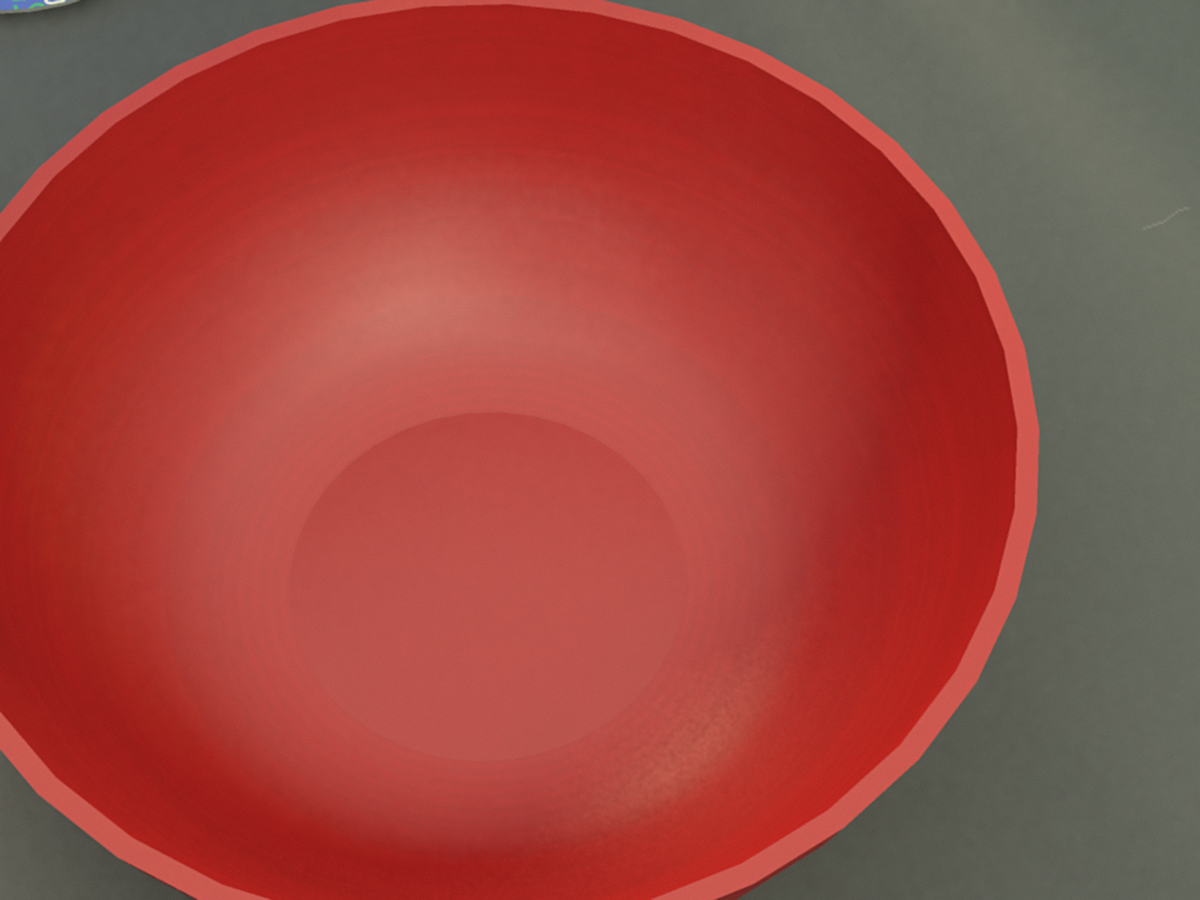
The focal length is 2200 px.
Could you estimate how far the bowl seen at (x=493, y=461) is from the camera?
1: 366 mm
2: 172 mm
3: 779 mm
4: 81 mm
1
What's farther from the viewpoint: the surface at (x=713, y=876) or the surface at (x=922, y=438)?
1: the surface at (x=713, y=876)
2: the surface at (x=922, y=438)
2
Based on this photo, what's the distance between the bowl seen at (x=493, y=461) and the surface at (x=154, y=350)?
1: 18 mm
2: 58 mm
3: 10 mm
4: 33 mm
2
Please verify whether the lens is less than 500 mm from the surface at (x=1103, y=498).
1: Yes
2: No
1
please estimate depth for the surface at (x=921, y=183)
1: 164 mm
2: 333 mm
2
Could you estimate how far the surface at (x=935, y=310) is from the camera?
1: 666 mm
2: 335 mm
2
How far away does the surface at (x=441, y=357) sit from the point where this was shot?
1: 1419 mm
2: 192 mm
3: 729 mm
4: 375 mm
4
